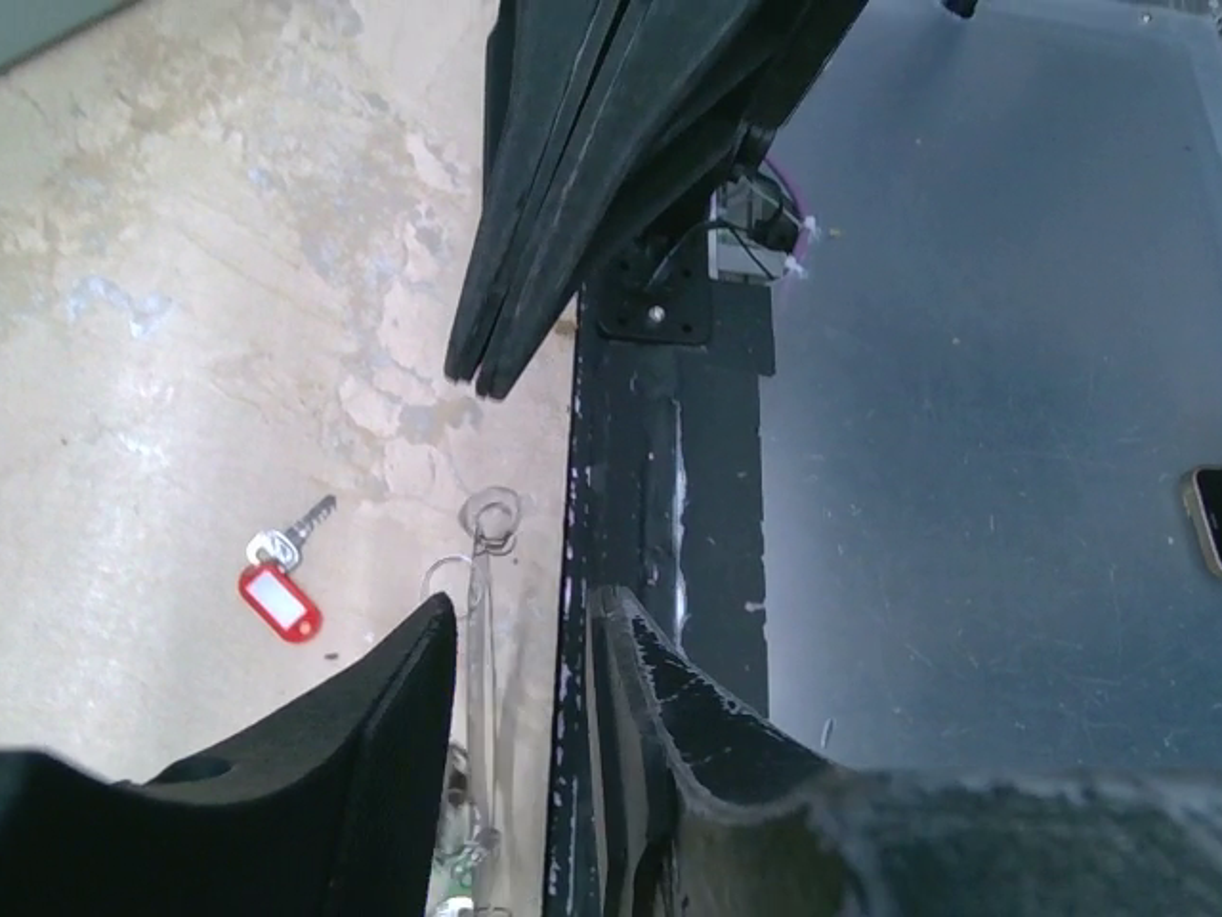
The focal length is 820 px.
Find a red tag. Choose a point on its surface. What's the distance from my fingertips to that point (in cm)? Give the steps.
Where the fingertips would meet: at (531, 600), depth ≈ 14.8 cm
Red tag: at (273, 597), depth ≈ 41.7 cm
Forward = object depth - fingertip depth = 41.7 - 14.8 = 26.9 cm
Right of the fingertips ≈ -14.6 cm
Down from the fingertips ≈ 4.3 cm
Straight-line distance = √(forward² + right² + down²) = √(26.9² + (-14.6)² + 4.3²) = 30.9 cm
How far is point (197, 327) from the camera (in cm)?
46.7
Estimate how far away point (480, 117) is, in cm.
55.5
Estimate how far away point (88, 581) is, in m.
0.41
